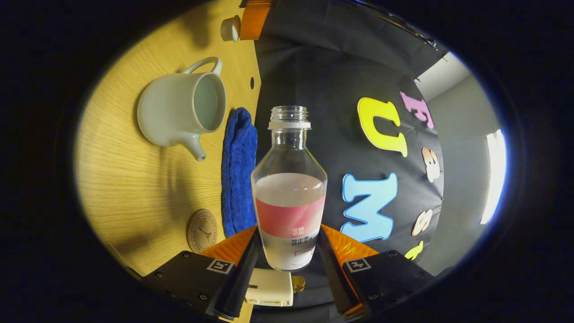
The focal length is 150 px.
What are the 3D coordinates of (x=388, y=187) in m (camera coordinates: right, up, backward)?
(0.452, -0.115, -0.526)

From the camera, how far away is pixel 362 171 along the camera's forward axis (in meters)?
0.534

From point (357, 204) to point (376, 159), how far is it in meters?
0.240

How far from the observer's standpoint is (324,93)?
1.863 ft

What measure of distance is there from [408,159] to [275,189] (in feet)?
2.686

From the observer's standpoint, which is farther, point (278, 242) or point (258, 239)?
point (258, 239)

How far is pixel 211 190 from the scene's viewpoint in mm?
220

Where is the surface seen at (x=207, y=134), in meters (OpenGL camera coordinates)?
(-0.135, 0.058, -0.213)

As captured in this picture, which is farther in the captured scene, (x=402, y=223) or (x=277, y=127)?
(x=402, y=223)

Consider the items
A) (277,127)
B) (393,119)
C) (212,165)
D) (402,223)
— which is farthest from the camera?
(393,119)

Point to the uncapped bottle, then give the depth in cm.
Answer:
[289, 197], 8.6 cm

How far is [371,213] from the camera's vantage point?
49.8cm

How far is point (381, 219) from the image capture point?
49.5 centimetres

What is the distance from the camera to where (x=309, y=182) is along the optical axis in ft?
0.297

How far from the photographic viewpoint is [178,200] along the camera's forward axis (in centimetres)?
13.2

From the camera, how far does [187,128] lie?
0.081 meters

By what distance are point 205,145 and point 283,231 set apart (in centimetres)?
19.6

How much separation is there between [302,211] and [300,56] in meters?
0.892

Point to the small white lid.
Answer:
[231, 28]
